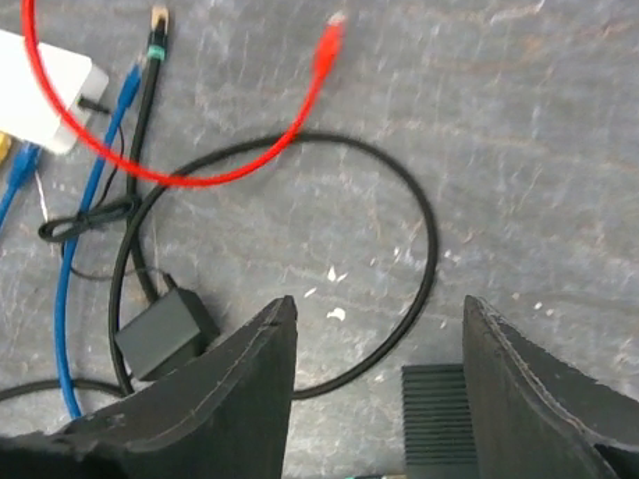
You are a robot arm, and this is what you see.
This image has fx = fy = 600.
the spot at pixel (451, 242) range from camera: 36.0 centimetres
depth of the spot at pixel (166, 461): 6.2 centimetres
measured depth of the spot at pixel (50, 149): 46.0 centimetres
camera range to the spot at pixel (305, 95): 41.9 centimetres
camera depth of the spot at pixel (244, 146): 41.5 centimetres
